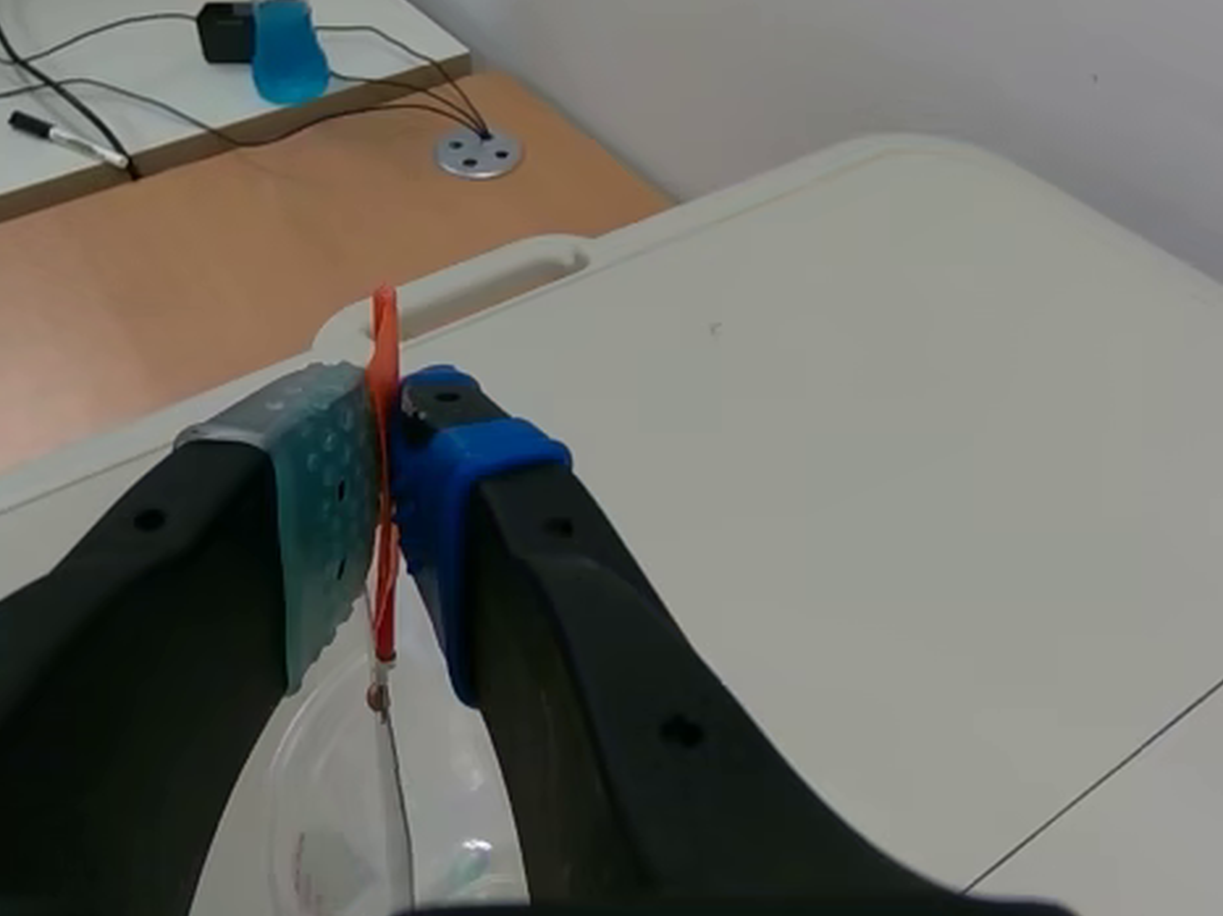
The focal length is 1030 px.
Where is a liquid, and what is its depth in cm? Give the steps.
Location: (292, 69)
Opposite edges: (255, 51), (321, 51)
Apparent size = 321 - 255 = 66 px
Physical size ≈ 5.9 cm
Depth = focal length * physical size / apparent size = 1030 * 5.9 / 66 = 92.1 cm
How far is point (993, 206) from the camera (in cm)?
47.8
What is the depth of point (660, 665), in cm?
7.2
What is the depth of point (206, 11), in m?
0.972
